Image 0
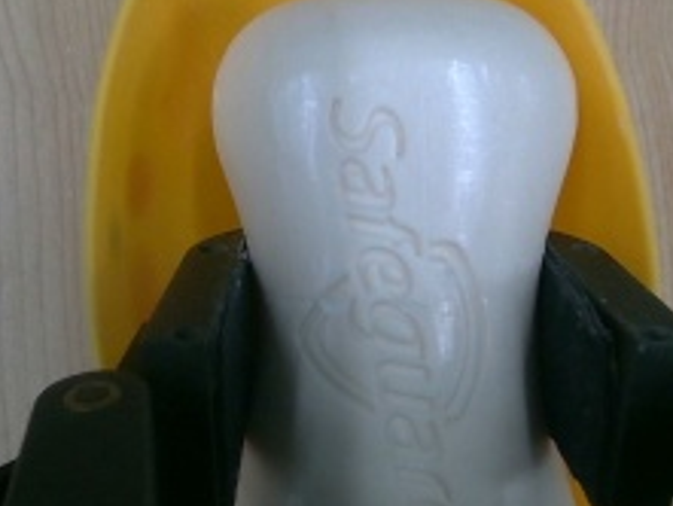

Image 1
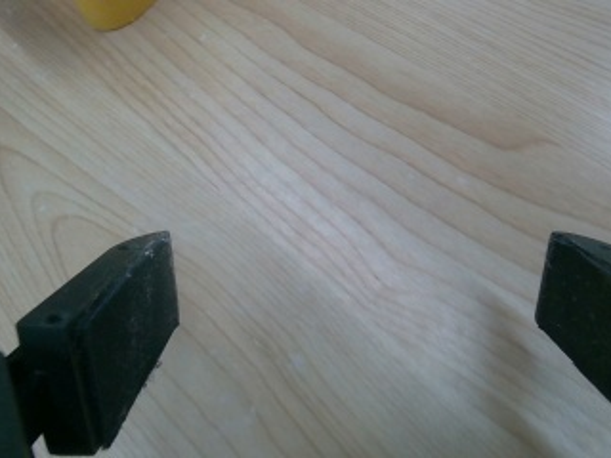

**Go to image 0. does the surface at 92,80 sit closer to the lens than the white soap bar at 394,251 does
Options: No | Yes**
No

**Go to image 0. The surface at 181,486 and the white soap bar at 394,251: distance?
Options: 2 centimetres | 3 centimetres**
3 centimetres

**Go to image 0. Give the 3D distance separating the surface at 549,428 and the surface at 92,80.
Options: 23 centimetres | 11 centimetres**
11 centimetres

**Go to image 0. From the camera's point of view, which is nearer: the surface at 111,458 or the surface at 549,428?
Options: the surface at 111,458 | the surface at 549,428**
the surface at 111,458

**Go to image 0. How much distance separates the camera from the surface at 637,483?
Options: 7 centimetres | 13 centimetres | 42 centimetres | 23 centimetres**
7 centimetres

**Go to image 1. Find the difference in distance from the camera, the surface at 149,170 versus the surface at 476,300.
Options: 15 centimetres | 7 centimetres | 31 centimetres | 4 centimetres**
4 centimetres

